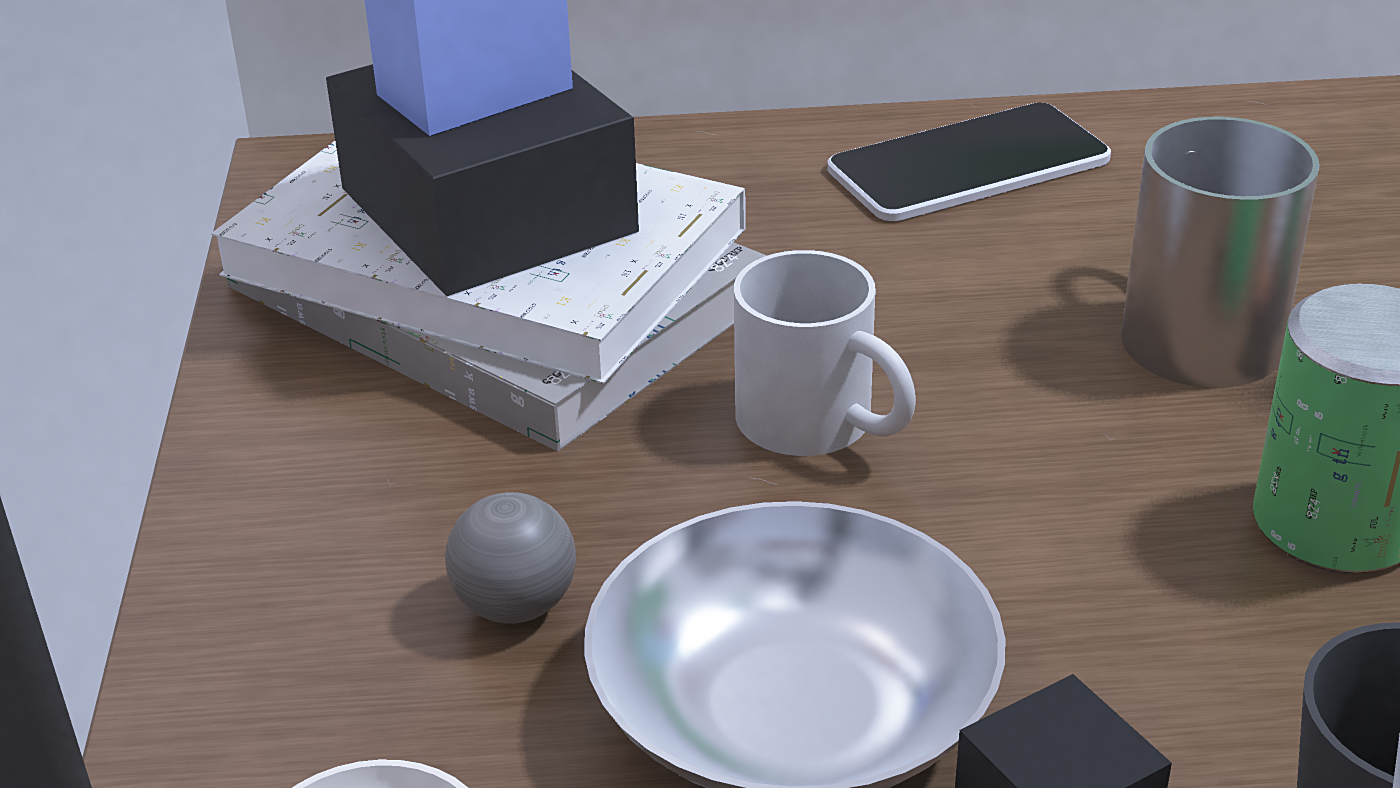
How far back from the lens is the surface at (730, 239)? A rough figure will do. Reply in plain English. Answer: 104 centimeters from the camera.
How far back from the lens is the box at (489, 180)? A rough figure will do. Reply in plain English. Answer: 93 centimeters from the camera.
How far back from the lens is the phone at (967, 161)? A rough figure will do. Reply in plain English. Answer: 115 centimeters from the camera.
How far back from the lens is the mug at (1217, 249)? A rough figure will do. Reply in plain English. Answer: 92 centimeters from the camera.
How far back from the lens is the surface at (1299, 191)? A rough figure will do. Reply in plain English. Answer: 91 centimeters from the camera.
How far back from the lens is the surface at (670, 641)? A rough figure will do. Reply in plain English. Answer: 81 centimeters from the camera.
